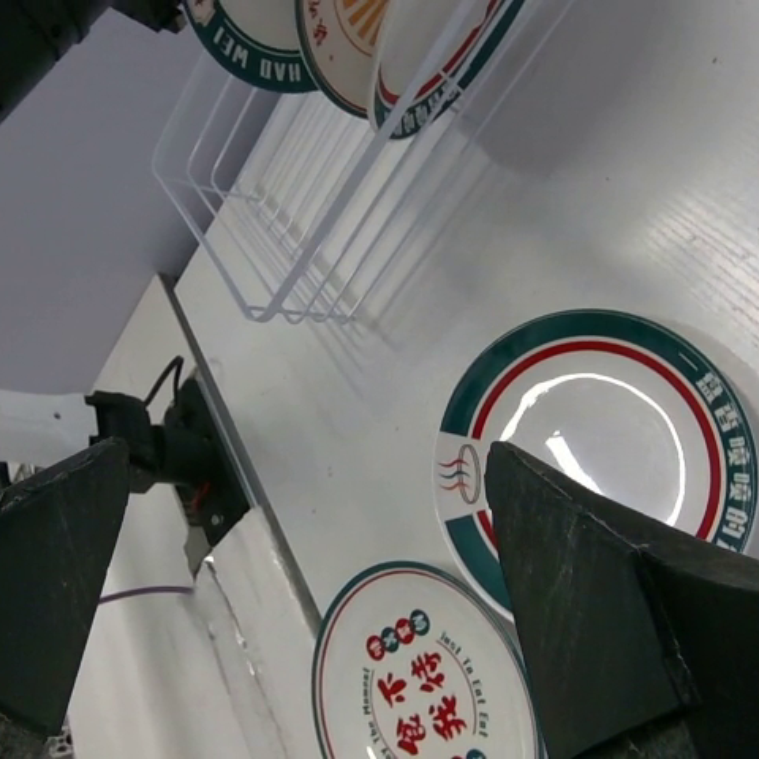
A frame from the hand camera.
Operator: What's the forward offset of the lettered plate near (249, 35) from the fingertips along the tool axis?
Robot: Around 377 mm
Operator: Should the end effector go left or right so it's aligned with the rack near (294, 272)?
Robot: Left
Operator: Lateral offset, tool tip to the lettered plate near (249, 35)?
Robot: Left: 53 mm
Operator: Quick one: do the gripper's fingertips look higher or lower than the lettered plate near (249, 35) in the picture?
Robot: Lower
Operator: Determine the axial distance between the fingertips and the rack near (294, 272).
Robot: Around 267 mm
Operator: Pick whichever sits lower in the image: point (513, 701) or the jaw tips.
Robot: Point (513, 701)
